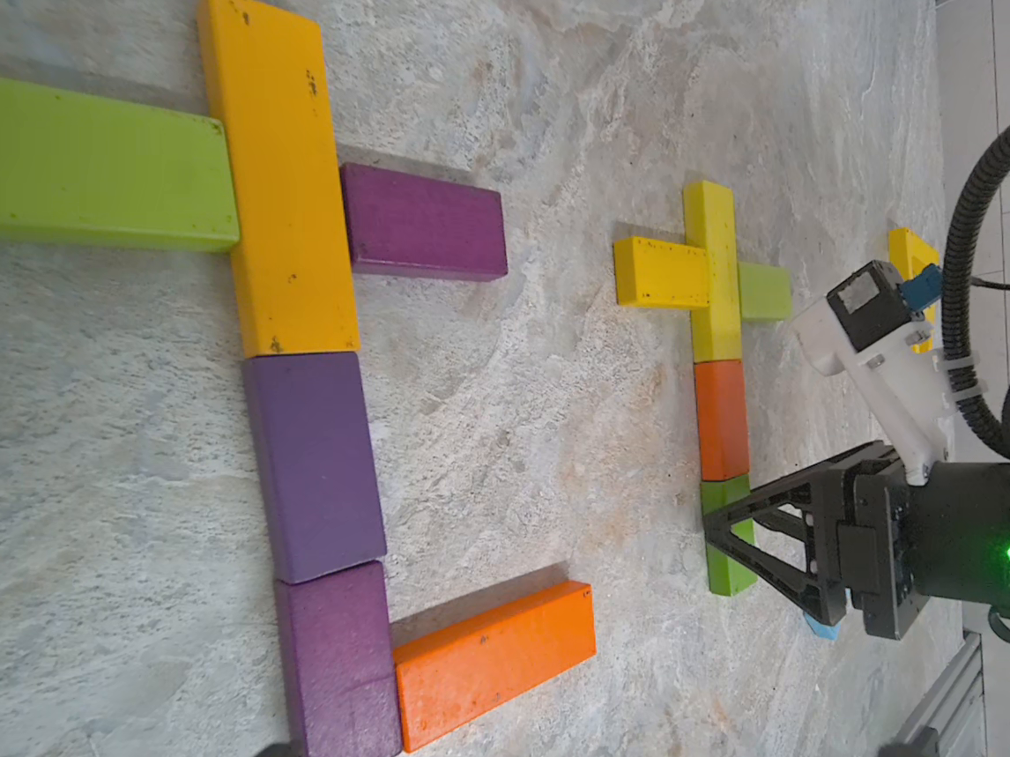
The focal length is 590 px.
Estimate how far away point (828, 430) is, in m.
0.437
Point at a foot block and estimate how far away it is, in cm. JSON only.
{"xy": [501, 653], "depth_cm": 21.2}
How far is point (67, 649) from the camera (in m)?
0.140
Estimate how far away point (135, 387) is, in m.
0.150
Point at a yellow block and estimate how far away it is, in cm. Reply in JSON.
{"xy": [265, 65], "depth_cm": 16.0}
